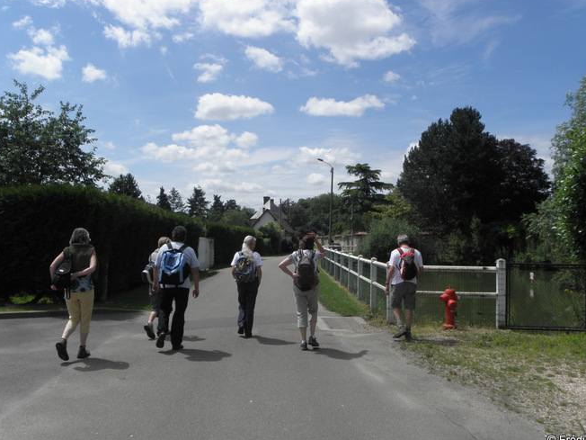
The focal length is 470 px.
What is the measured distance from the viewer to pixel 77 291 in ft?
20.2

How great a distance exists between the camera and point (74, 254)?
621cm

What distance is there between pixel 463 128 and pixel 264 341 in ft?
138

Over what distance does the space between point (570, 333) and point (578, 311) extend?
68 cm

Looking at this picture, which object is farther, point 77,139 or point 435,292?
point 77,139

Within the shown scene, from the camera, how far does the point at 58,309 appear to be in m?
10.0

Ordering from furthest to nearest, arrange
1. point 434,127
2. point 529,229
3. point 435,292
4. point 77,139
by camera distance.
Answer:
point 434,127 > point 529,229 > point 77,139 > point 435,292

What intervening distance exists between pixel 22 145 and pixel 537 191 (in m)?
42.0

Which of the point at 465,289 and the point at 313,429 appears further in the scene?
the point at 465,289

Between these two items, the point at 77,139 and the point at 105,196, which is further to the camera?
the point at 77,139

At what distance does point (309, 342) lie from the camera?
22.9 feet

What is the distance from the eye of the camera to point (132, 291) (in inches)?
599

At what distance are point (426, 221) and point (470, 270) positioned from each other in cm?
3667

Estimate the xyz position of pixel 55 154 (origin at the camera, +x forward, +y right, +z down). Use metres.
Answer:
(18.02, -9.16, -2.53)

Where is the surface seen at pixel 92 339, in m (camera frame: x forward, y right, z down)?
(7.46, -3.22, 1.92)

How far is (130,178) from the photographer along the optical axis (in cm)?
7222

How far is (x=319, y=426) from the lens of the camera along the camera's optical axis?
13.1ft

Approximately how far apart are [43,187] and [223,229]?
73.6 feet

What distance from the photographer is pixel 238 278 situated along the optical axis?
757 cm

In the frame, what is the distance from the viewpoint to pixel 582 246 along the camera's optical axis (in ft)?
29.6

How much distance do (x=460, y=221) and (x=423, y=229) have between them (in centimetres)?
367

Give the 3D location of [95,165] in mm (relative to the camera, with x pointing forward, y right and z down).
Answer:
(19971, -8429, -2339)

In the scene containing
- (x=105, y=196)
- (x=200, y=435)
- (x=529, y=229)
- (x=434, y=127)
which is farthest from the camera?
(x=434, y=127)
